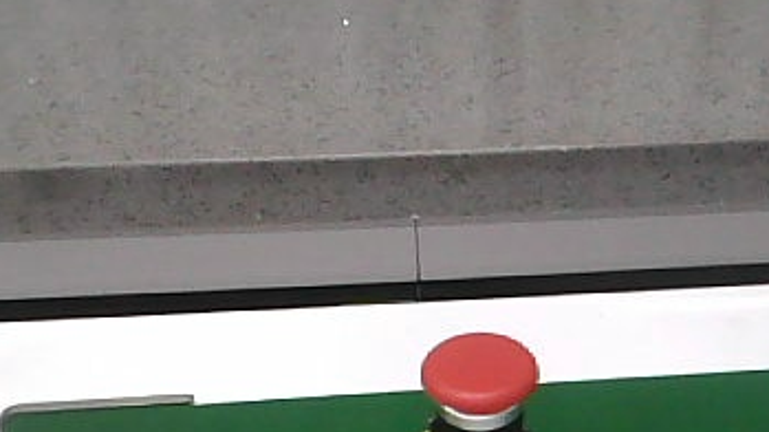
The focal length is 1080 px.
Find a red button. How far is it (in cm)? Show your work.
Location: (483, 375)
Edges: (421, 374), (536, 374)
Apparent size = 536 - 421 = 115 px
Real size ≈ 3.6 cm
Depth = focal length · real size / apparent size = 1080 · 3.6 / 115 = 33.8 cm
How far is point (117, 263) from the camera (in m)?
0.603
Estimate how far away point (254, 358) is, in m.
0.583
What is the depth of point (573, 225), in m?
0.603
